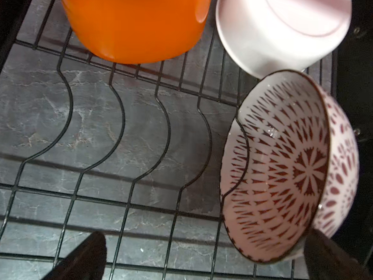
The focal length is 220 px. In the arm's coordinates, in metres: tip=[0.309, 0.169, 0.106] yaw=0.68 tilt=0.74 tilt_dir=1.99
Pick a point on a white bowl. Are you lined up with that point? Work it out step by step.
White bowl: pixel (281, 11)
Going straight down, the gripper lands at: (174, 216)
Gap right in the picture ≈ 0.062 m
Gap up in the picture ≈ 0.135 m
Picture right, in the arm's axes = (cos(yaw), sin(yaw)) = (cos(0.68), sin(0.68)) = (0.778, 0.629)
Picture up, in the arm's axes = (-sin(yaw), cos(yaw)) = (-0.629, 0.778)
Move = gap right × picture right + gap up × picture up = 0.062 × (0.778, 0.629) + 0.135 × (-0.629, 0.778) = (-0.037, 0.144) m
Goal = tip + move = (0.309, 0.169) + (-0.037, 0.144) = (0.272, 0.313) m
Length of the move = √((-0.037)² + 0.144²) = 0.149 m
Lined up (within 0.02 m)? 0.149 ≥ 0.02, so no
